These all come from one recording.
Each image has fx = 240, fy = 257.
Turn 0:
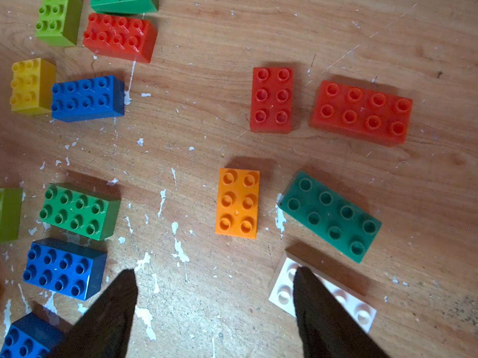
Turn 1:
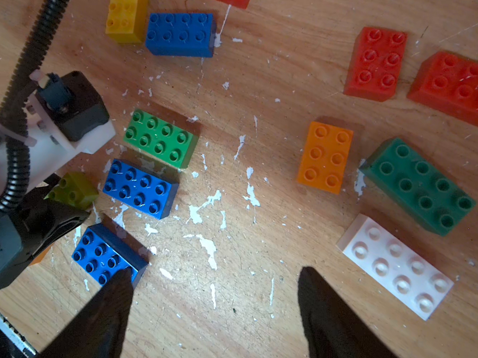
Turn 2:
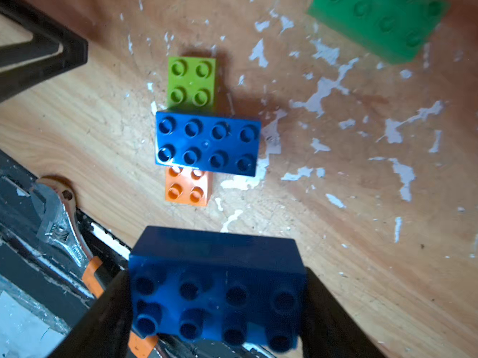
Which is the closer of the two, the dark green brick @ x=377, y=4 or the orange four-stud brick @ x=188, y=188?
Between the dark green brick @ x=377, y=4 and the orange four-stud brick @ x=188, y=188, the one that comes first in depth is the dark green brick.
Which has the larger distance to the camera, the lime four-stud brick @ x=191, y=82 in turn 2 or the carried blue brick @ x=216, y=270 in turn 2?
Of the two, the lime four-stud brick @ x=191, y=82 in turn 2 and the carried blue brick @ x=216, y=270 in turn 2, the farther is the lime four-stud brick.
